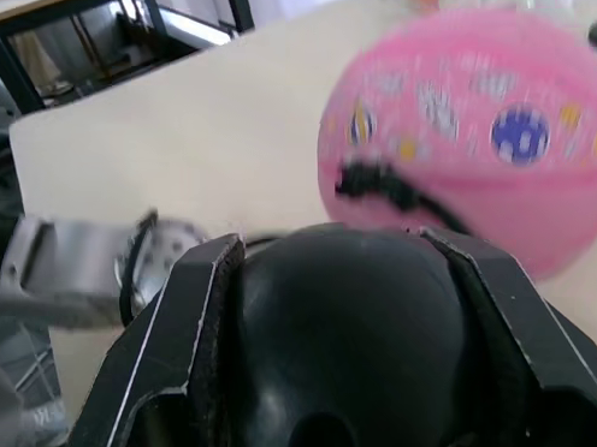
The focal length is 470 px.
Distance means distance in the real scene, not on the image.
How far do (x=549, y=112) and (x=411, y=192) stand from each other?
75mm

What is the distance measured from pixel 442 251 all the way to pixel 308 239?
23 millimetres

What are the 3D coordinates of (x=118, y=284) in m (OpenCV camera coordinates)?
(-0.101, 0.034, 0.261)

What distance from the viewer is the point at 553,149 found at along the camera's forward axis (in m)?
0.217

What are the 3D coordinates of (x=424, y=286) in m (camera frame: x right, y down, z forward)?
(0.018, 0.009, 0.069)

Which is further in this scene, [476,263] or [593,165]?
[593,165]

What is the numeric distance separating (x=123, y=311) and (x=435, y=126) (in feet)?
0.620

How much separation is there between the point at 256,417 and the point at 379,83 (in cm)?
21.6

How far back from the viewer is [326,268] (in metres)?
0.070

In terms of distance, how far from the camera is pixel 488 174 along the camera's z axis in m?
0.220

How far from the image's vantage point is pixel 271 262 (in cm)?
7.4

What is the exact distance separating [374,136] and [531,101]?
0.074m

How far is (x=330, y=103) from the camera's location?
28.1 cm

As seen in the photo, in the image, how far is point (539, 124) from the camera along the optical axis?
8.51 inches

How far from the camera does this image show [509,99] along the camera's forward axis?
21.8 centimetres

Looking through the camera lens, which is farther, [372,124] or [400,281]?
[372,124]

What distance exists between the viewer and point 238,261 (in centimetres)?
8.4

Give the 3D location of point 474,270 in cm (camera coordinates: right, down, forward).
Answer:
(2.7, 0.7, 7.2)

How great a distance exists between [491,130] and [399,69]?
0.059 m

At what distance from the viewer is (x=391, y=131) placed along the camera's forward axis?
235 mm

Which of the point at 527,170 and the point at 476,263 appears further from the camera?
the point at 527,170
